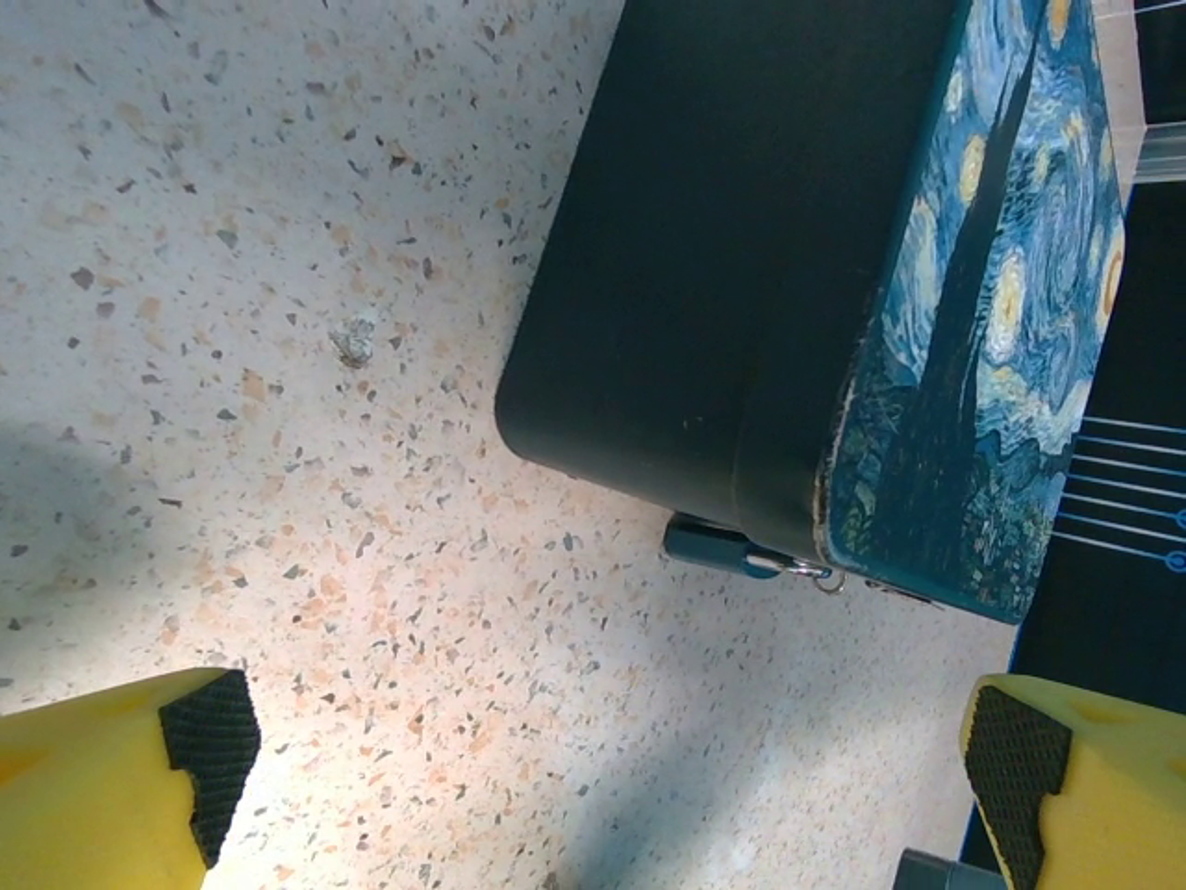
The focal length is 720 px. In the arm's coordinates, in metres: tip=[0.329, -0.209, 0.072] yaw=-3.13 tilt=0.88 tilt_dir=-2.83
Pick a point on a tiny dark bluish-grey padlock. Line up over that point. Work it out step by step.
Tiny dark bluish-grey padlock: pixel (714, 547)
Spot straight below the gripper: (354, 578)
Gap right in the image ~ 0.093 m
Gap up in the image ~ -0.017 m (as if seen from straight overhead; perspective puts the point's pixel above the landing spot)
Image right, in the arm's axes = (cos(yaw), sin(yaw)) = (cos(-3.13), sin(-3.13)) = (-1.000, -0.012)
Image up, in the arm's axes = (-sin(yaw), cos(yaw)) = (0.012, -1.000)
Move = gap right * image right + gap up * image up = 0.093 * (-1.000, -0.012) + (-0.017) * (0.012, -1.000) = (-0.093, 0.016) m
Target = tip + move = (0.329, -0.209) + (-0.093, 0.016) = (0.236, -0.193) m
Length of the move = sqrt((-0.093)**2 + 0.016**2) = 0.094 m
Already lined up (within 0.02 m)? 0.094 >= 0.02, so no
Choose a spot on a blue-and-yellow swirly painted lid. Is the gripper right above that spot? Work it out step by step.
Blue-and-yellow swirly painted lid: pixel (1001, 316)
Spot straight below the gripper: (354, 578)
Gap right in the image ~ 0.101 m
Gap up in the image ~ 0.046 m
Image right, in the arm's axes = (cos(yaw), sin(yaw)) = (cos(-3.13), sin(-3.13)) = (-1.000, -0.012)
Image up, in the arm's axes = (-sin(yaw), cos(yaw)) = (0.012, -1.000)
Move = gap right * image right + gap up * image up = 0.101 * (-1.000, -0.012) + 0.046 * (0.012, -1.000) = (-0.100, -0.047) m
Target = tip + move = (0.329, -0.209) + (-0.100, -0.047) = (0.229, -0.256) m
Length of the move = sqrt((-0.100)**2 + (-0.047)**2) = 0.110 m
Lined up (within 0.02 m)? 0.110 >= 0.02, so no
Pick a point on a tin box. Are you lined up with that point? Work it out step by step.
Tin box: pixel (723, 279)
Spot straight below the gripper: (354, 578)
Gap right in the image ~ 0.043 m
Gap up in the image ~ 0.054 m
Image right, in the arm's axes = (cos(yaw), sin(yaw)) = (cos(-3.13), sin(-3.13)) = (-1.000, -0.012)
Image up, in the arm's axes = (-sin(yaw), cos(yaw)) = (0.012, -1.000)
Move = gap right * image right + gap up * image up = 0.043 * (-1.000, -0.012) + 0.054 * (0.012, -1.000) = (-0.042, -0.055) m
Target = tip + move = (0.329, -0.209) + (-0.042, -0.055) = (0.287, -0.264) m
Length of the move = sqrt((-0.042)**2 + (-0.055)**2) = 0.069 m
Lined up (within 0.02 m)? 0.069 >= 0.02, so no
